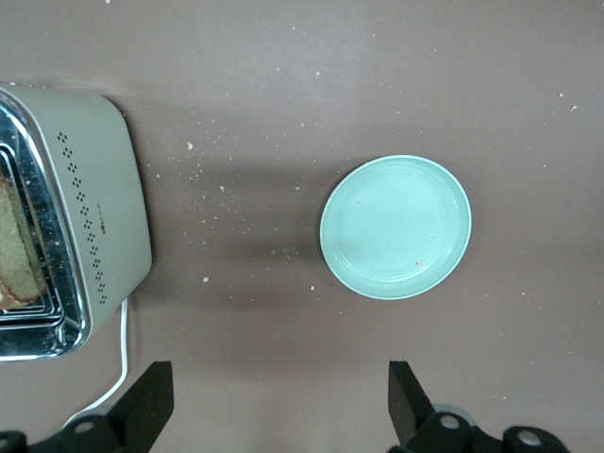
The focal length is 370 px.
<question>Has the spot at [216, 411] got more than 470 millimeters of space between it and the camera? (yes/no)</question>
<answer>yes</answer>
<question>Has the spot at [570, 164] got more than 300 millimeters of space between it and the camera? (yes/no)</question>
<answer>yes</answer>
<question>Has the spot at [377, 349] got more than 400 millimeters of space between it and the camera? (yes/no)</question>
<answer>yes</answer>
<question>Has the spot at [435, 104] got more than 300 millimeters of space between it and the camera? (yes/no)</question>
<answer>yes</answer>
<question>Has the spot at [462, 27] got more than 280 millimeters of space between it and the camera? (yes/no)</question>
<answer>yes</answer>
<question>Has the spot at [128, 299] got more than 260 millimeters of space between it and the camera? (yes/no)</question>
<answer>yes</answer>
